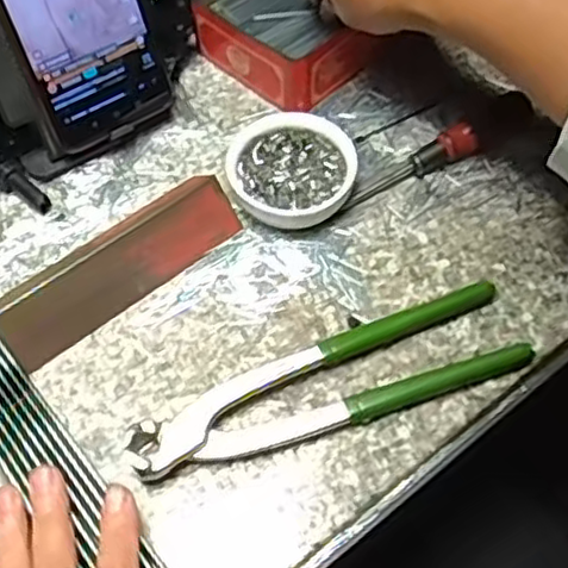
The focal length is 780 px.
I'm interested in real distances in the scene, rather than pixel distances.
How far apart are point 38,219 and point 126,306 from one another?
85 millimetres

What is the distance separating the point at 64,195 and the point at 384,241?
190mm

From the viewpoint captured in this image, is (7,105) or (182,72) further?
(182,72)

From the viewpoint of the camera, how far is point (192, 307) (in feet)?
1.37

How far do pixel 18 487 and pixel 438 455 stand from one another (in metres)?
0.20

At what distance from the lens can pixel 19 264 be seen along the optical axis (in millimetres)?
435

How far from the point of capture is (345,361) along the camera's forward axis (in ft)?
1.31

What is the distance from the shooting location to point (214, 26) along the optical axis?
48.1 centimetres

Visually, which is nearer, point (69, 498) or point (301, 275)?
point (69, 498)

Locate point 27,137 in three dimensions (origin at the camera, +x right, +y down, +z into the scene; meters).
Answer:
(-0.154, -0.088, 0.456)

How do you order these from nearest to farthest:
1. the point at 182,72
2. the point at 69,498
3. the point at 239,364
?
1. the point at 69,498
2. the point at 239,364
3. the point at 182,72

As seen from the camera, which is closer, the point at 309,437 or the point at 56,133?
the point at 309,437

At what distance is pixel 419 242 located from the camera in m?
0.44

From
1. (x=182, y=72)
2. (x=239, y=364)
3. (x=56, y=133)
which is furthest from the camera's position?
(x=182, y=72)

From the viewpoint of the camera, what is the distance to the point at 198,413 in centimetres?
37.4

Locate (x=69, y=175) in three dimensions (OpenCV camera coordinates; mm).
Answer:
(-131, -67, 468)

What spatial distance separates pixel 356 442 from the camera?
1.245ft

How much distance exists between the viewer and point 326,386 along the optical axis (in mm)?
393

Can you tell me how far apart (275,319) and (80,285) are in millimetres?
104

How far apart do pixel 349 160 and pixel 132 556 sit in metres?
0.23

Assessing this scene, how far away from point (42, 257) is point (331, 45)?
0.700 ft

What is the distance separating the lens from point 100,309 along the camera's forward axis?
412 millimetres

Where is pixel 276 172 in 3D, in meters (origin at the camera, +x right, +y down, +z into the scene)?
(-0.005, -0.066, 0.450)
